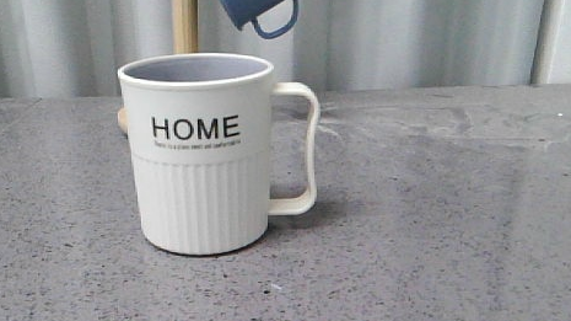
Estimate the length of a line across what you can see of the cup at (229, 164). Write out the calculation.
Actual size ≈ 11.5 cm
Opposite edges: (212, 53), (242, 247)
Size in pixels = √((242 - 212)² + (247 - 53)²) = 196 px
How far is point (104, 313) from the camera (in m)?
0.284
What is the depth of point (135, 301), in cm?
29.2
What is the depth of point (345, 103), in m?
0.633
